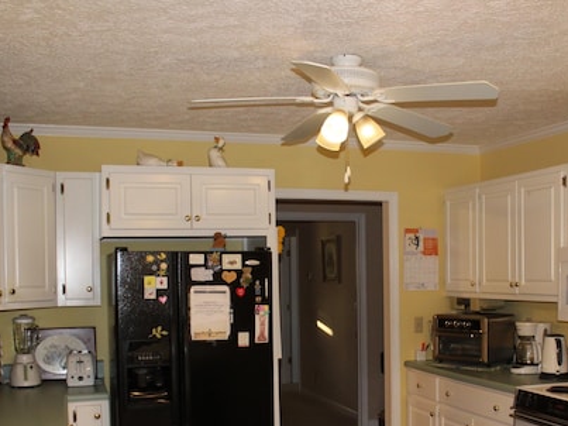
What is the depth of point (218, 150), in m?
4.188
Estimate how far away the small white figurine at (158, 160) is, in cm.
406.6
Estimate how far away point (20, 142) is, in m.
3.912
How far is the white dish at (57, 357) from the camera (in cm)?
432.4
